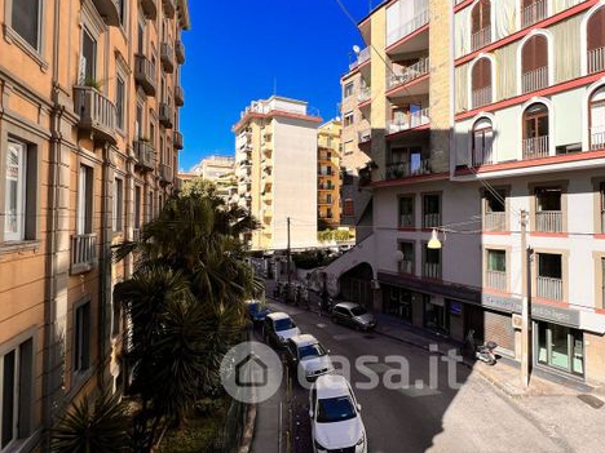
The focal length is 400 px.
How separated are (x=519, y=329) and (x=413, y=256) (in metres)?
8.14

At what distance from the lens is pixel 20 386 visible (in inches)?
307

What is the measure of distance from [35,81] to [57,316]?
15.3ft

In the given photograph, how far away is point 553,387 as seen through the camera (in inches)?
606

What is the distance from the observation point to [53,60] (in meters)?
8.68

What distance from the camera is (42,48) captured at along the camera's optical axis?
8.20 m

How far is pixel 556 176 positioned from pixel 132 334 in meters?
16.9

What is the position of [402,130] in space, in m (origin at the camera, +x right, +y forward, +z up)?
(6.36, 24.50, 6.03)

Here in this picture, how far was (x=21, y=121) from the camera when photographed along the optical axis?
724cm

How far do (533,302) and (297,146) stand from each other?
47.7 m

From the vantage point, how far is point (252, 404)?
15.5 meters

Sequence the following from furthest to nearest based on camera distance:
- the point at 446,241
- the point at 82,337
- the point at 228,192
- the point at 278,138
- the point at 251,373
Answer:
the point at 228,192 > the point at 278,138 > the point at 446,241 > the point at 251,373 > the point at 82,337

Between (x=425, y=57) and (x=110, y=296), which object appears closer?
(x=110, y=296)

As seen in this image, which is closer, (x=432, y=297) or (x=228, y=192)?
(x=432, y=297)

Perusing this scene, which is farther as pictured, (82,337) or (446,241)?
(446,241)

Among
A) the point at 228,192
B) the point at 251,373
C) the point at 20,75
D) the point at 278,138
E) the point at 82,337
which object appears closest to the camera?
the point at 20,75

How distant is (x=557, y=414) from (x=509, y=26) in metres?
16.6

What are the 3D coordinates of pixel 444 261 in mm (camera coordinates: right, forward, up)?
(8131, 22258, -1971)

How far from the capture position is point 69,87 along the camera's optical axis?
9.52m

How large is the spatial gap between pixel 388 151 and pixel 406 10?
8.94 meters

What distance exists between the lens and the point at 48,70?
8.49 metres

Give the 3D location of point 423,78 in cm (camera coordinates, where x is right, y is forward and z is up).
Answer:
(720, 2283, 881)

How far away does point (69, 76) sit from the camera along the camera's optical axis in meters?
9.47
